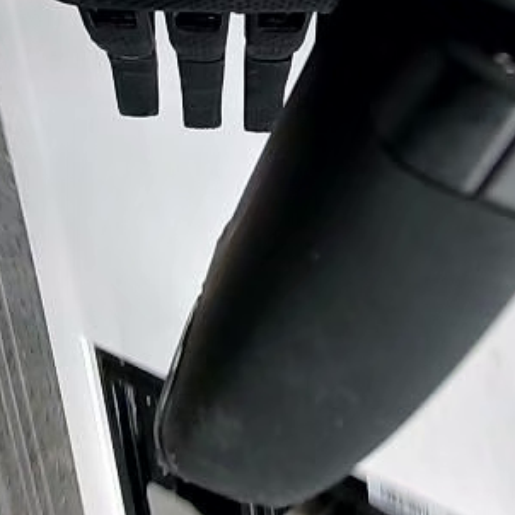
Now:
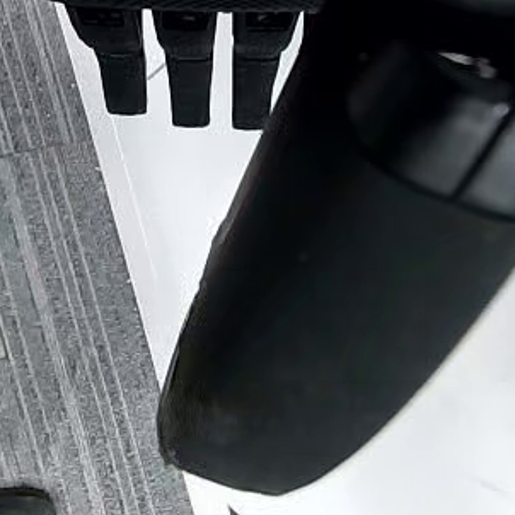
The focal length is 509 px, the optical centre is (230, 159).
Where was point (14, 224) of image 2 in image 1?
out of view
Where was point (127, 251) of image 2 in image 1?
[10, 129]
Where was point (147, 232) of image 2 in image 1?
[41, 109]
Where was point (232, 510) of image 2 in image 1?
[98, 344]
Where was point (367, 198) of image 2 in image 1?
on the gripper
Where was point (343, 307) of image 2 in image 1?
on the gripper
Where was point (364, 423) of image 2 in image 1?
on the gripper
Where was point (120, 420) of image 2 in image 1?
out of view
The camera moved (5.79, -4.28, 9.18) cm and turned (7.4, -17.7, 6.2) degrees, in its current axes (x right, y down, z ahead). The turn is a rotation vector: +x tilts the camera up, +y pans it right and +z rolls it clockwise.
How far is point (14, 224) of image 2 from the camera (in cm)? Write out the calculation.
Same point in image 1: out of view, so can't triangulate
Depth ≈ 59.3 cm
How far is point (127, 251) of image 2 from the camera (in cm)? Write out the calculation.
Same point in image 1: (10, 129)
Lens distortion: small
With the camera's turn undone = (10, 129) rotated by (-7.4, 17.7, -6.2) degrees = (181, 209)
Shift in x = 181 - 127 = 54 px
Pixels from centre = 181 - 230 = -49 px
Depth = (focal length * move right - pixels from centre * move ahead) / shift = (509 * 5.79 - (-49) * 9.18) / 54 = (2947.11 - (-449.82)) / 54 = 3396.93 / 54 = 62.9 cm
